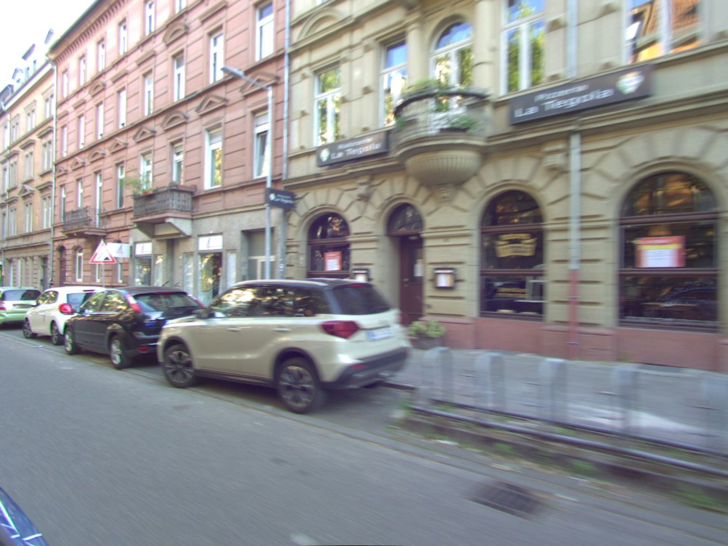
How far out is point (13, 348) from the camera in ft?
37.2

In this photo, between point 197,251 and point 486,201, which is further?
point 197,251

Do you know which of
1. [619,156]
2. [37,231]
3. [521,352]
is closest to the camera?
[619,156]

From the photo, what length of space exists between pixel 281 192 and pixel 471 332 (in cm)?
660

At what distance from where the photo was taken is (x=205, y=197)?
16509mm

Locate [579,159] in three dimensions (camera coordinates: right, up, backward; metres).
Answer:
(3.91, 2.01, -8.31)

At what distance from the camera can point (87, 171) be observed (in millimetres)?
24384

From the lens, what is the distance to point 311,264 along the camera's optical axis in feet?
45.3

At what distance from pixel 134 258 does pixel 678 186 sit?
19.9 m

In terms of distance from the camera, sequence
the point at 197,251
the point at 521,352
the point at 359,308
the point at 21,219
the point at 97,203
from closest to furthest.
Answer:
the point at 359,308 → the point at 521,352 → the point at 197,251 → the point at 97,203 → the point at 21,219

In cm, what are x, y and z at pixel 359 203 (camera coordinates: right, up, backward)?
(-12, 175, -1173)

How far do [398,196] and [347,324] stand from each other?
6.31m

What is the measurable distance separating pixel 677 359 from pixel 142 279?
19941 mm

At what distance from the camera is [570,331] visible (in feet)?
27.3

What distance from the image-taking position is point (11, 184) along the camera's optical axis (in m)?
34.6

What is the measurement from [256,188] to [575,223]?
9750 mm

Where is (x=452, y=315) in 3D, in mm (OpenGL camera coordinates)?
(1948, -906, -9971)

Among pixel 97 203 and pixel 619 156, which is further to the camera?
pixel 97 203

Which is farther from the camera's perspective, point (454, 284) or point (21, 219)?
point (21, 219)

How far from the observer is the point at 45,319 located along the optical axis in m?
11.8

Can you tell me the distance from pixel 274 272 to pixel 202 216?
182 inches

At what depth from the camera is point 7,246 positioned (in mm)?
34663

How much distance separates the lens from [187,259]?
1755cm
